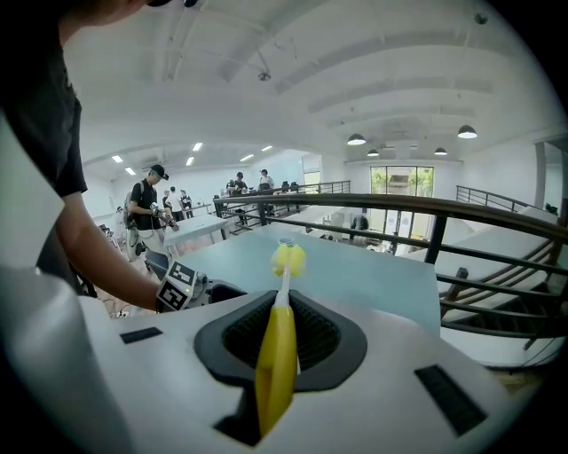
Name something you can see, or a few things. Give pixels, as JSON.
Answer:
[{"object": "yellow-handled brush", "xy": [276, 360]}]

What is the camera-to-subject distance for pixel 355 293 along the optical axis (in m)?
0.411

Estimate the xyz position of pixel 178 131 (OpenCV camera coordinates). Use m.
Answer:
(-1.901, -1.748, 1.789)

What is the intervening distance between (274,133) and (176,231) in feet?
11.146

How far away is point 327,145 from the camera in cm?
503.8

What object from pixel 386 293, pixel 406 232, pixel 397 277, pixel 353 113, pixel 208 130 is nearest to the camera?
pixel 386 293

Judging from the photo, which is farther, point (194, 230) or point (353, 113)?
point (353, 113)

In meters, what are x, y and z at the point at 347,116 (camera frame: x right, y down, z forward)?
(2.386, -4.006, 3.779)

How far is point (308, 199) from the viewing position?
953mm

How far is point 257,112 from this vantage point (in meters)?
2.756

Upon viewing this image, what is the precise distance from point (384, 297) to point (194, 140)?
327.2 centimetres

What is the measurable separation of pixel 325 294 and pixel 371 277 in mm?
214

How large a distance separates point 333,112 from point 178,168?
22.882 ft

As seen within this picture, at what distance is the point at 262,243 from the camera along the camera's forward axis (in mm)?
894

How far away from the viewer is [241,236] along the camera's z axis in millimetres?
1057

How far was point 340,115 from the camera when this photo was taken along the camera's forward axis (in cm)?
380.9

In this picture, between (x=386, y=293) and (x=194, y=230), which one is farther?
(x=194, y=230)

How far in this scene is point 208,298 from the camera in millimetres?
262
